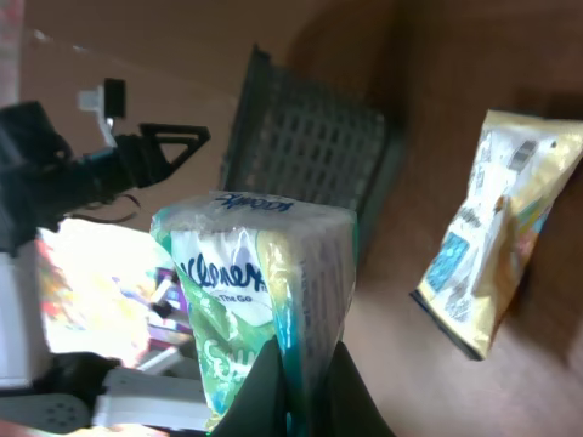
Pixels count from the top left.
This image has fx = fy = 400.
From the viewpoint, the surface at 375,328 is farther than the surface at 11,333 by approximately 12 centimeters.
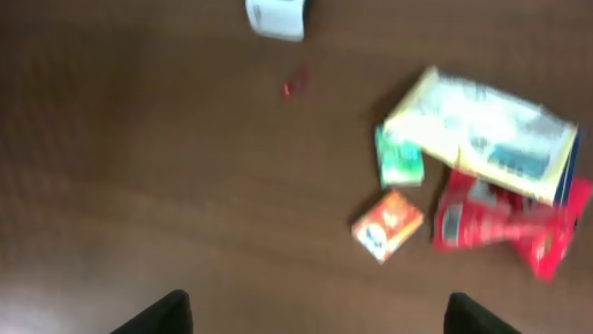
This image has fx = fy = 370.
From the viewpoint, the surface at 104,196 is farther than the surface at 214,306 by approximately 8 centimeters.
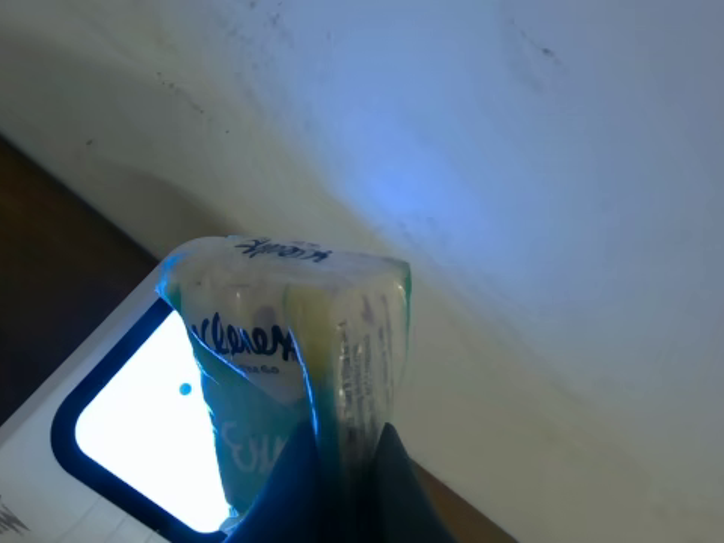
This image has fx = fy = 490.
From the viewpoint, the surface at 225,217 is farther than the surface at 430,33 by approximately 8 centimeters.
